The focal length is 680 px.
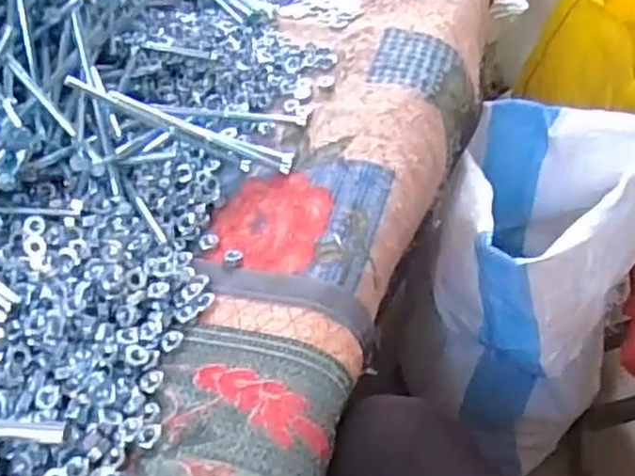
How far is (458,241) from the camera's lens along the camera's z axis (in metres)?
0.660

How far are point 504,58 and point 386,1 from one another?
2.370ft

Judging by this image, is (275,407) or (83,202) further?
(83,202)

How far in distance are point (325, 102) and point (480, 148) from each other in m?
0.304

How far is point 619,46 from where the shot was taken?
2.874ft

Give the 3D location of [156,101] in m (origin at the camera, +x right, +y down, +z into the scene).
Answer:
(-0.132, -0.113, 0.564)

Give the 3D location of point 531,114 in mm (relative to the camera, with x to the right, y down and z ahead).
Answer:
(236, -136, 745)

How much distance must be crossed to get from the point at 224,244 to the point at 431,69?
0.260 meters

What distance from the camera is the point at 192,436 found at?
0.377 metres

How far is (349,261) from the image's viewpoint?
463mm

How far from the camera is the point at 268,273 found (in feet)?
1.514

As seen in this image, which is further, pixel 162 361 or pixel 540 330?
pixel 540 330

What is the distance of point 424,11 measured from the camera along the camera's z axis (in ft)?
2.165

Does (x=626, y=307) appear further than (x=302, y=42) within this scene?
Yes

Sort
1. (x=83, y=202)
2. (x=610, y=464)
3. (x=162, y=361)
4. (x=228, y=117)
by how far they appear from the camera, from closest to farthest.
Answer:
1. (x=162, y=361)
2. (x=83, y=202)
3. (x=228, y=117)
4. (x=610, y=464)

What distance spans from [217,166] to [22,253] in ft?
0.536

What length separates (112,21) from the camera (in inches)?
21.52

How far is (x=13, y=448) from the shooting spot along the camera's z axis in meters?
0.364

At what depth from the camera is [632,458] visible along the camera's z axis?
86.9 cm

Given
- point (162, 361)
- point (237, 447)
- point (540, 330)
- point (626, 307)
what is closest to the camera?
point (237, 447)

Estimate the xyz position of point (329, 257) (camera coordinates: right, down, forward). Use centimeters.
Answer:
(0.9, 1.3, 46.6)

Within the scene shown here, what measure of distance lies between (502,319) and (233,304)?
313 mm

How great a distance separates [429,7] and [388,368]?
49.7cm
